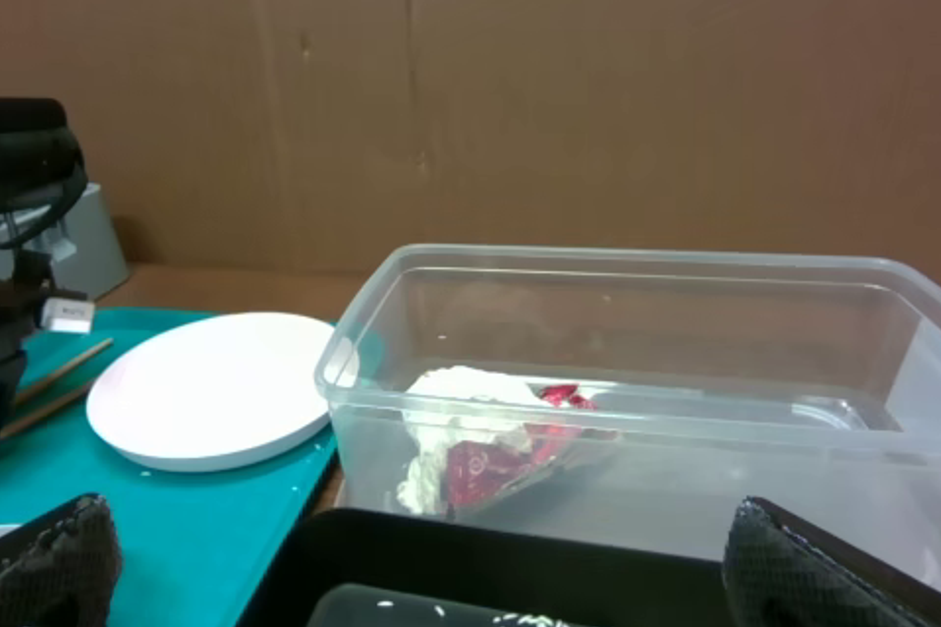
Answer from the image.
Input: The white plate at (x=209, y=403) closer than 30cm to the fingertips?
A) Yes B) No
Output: B)
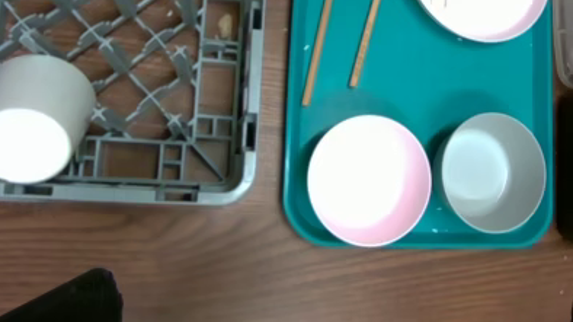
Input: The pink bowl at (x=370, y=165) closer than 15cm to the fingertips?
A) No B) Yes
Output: A)
